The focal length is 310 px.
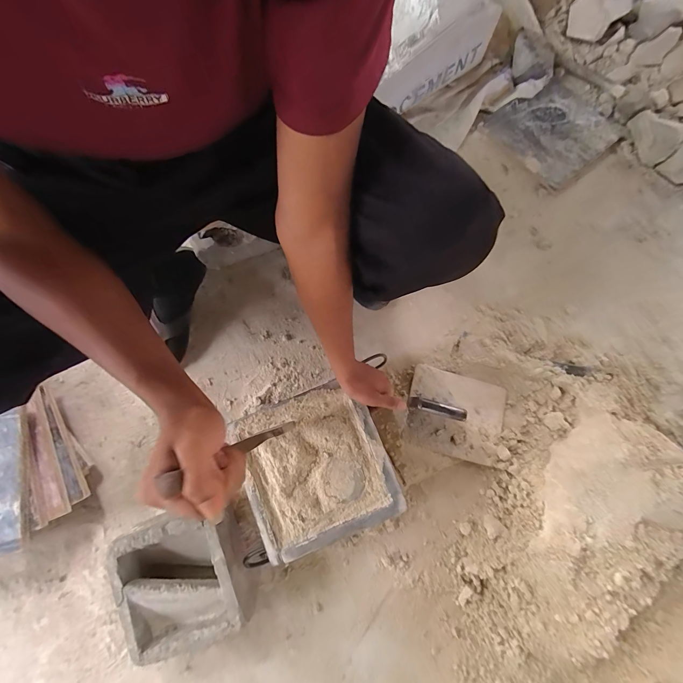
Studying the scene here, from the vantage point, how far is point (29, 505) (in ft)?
1.780

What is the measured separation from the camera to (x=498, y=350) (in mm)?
649

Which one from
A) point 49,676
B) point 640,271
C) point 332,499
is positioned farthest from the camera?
point 640,271

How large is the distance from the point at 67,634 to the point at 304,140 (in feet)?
3.011

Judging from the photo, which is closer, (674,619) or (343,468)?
(343,468)

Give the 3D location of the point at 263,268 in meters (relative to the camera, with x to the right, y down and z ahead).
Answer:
(-0.178, -0.167, 0.707)

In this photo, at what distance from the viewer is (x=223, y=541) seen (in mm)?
535

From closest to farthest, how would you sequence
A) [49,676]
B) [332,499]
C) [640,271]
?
[332,499]
[49,676]
[640,271]

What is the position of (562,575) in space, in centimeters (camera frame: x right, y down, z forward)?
(39.2, 41.5, 55.1)

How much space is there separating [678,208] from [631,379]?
1.427 feet

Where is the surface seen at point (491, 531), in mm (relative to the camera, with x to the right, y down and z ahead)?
(291, 369, 605)

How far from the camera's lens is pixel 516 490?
61.9cm

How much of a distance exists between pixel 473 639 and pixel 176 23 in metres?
0.930

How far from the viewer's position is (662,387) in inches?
26.08

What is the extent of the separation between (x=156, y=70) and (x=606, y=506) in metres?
0.814

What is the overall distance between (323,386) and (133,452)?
1.421 ft

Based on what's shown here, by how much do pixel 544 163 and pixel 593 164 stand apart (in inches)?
5.46

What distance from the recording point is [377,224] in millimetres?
301

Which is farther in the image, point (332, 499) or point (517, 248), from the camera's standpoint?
point (517, 248)

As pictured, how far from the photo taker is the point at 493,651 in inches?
23.49

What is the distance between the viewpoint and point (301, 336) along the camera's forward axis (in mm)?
681

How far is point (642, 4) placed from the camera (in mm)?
694

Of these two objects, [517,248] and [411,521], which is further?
[517,248]
